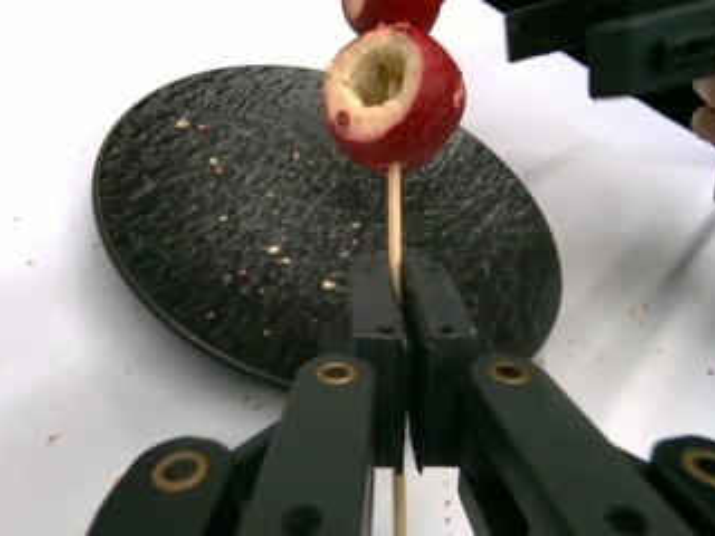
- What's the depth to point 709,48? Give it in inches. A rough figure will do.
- 6 in
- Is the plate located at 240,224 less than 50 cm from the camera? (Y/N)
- Y
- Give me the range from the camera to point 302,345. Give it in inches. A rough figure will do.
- 7 in
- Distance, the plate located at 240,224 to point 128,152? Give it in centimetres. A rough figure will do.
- 5 cm
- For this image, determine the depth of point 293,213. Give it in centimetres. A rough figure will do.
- 22 cm
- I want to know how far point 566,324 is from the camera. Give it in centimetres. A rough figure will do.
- 24 cm
